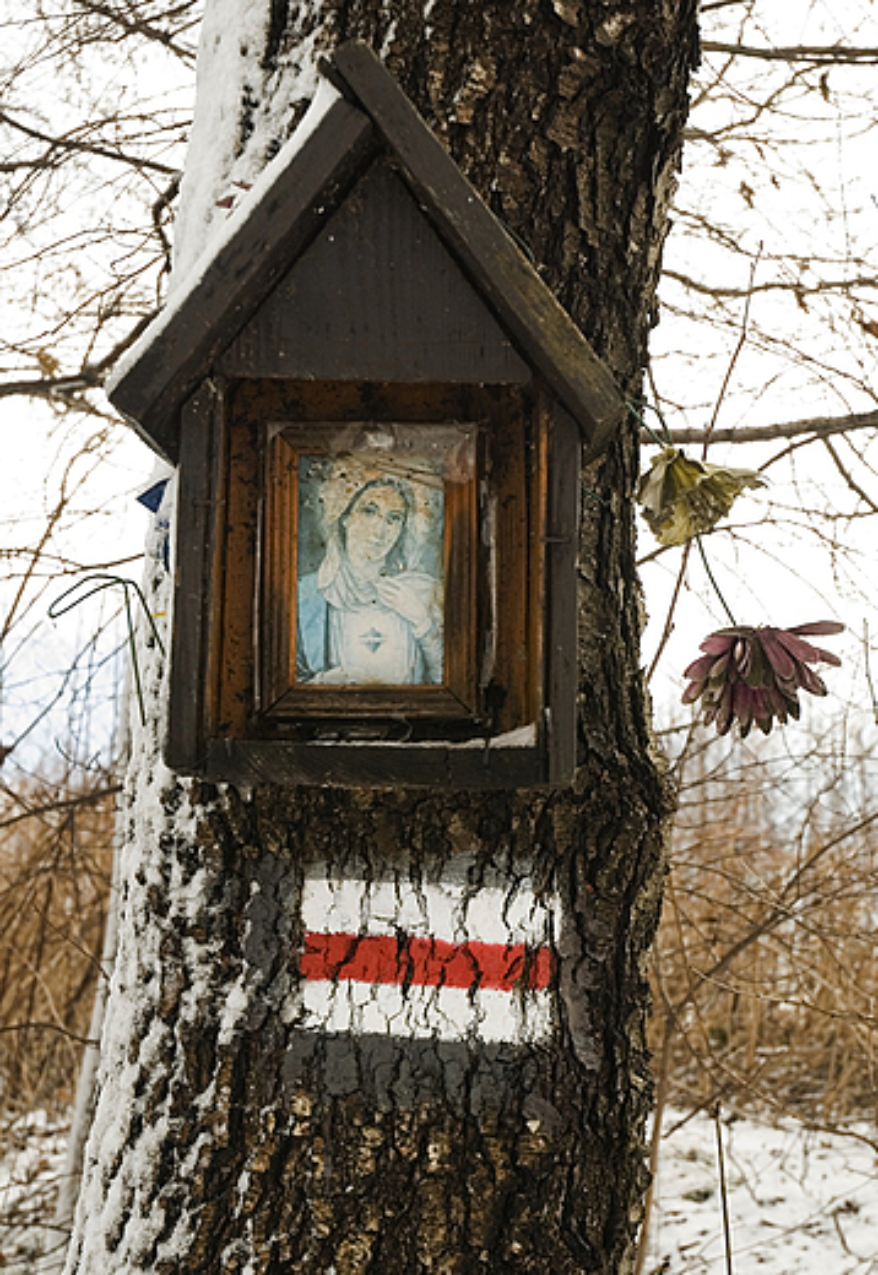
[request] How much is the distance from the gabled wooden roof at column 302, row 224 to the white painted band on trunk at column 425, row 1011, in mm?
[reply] The distance is about 469 mm.
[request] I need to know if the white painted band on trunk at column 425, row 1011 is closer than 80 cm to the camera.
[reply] nope
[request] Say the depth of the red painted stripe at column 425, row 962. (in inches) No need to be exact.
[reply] Around 43 in.
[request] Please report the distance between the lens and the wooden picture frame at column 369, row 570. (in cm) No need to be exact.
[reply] Somewhere near 103 cm.
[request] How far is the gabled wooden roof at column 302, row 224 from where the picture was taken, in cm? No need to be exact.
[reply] About 101 cm.
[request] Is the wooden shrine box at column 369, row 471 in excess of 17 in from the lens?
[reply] yep
